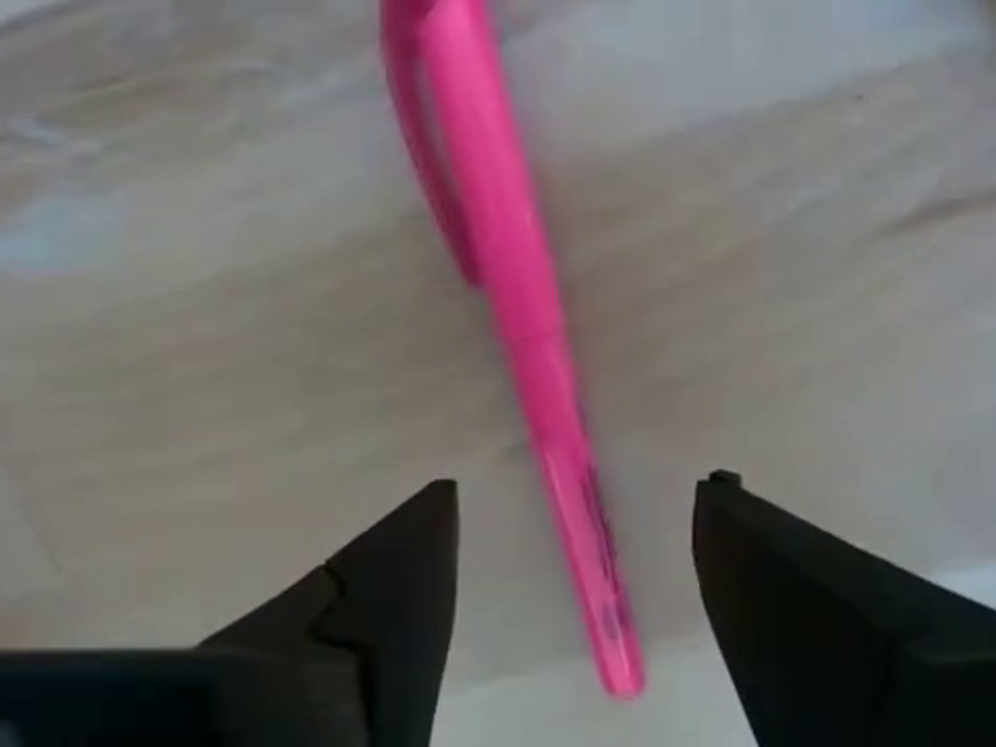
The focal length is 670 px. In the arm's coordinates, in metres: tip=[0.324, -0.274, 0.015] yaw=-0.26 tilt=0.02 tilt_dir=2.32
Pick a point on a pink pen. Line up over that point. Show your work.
Pink pen: pixel (438, 38)
Where the gripper would land: (562, 461)
Offset right in the picture: about -0.019 m
Offset up in the picture: about 0.069 m
Picture right, in the arm's axes = (cos(yaw), sin(yaw)) = (cos(-0.26), sin(-0.26)) = (0.966, -0.257)
Picture up, in the arm's axes = (-sin(yaw), cos(yaw)) = (0.257, 0.966)
Move = offset right * picture right + offset up * picture up = -0.019 * (0.966, -0.257) + 0.069 * (0.257, 0.966) = (-0.001, 0.072) m
Goal = tip + move = (0.324, -0.274) + (-0.001, 0.072) = (0.323, -0.202) m
Length of the move = sqrt((-0.001)^2 + 0.072^2) = 0.072 m
Lined up before the move (within 0.02 m)? 0.072 >= 0.02, so no
